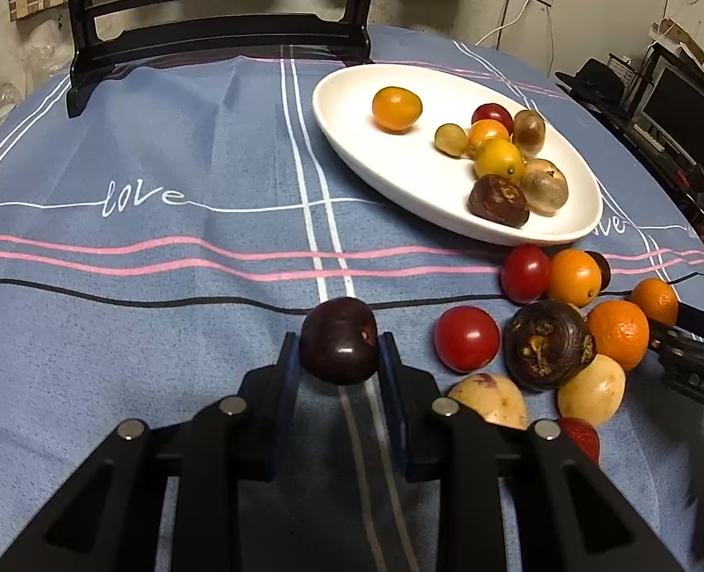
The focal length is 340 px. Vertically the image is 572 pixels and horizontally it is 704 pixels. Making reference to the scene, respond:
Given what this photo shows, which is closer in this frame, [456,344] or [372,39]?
[456,344]

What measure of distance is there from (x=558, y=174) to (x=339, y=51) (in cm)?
32.2

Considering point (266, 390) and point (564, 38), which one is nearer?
point (266, 390)

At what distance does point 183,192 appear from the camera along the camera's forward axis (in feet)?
0.615

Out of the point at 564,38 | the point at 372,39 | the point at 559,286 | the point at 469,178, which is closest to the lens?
the point at 559,286

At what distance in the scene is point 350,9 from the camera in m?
0.318

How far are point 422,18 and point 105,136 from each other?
1.028 m

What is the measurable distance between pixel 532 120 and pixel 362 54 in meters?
0.204

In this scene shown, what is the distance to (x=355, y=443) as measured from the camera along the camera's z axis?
0.129 metres

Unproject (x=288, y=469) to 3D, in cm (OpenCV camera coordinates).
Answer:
(-2.4, 7.2, 11.8)

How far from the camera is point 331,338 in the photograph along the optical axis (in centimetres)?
11.2

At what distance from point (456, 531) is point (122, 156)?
27.3 centimetres

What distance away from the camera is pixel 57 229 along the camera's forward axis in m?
0.152

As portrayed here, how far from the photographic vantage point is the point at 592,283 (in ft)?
0.540

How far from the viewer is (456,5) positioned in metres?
0.778

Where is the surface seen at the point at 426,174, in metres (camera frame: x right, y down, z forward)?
(0.054, -0.079, 0.232)

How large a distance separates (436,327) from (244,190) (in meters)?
0.139

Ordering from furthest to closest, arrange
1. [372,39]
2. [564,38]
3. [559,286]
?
[564,38] > [372,39] > [559,286]

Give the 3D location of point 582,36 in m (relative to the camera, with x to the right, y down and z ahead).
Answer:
(0.942, -0.947, 0.845)

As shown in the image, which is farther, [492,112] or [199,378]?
[492,112]

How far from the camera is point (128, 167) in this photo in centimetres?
18.9

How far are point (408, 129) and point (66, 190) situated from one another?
0.910 ft

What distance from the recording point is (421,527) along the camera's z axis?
0.363ft
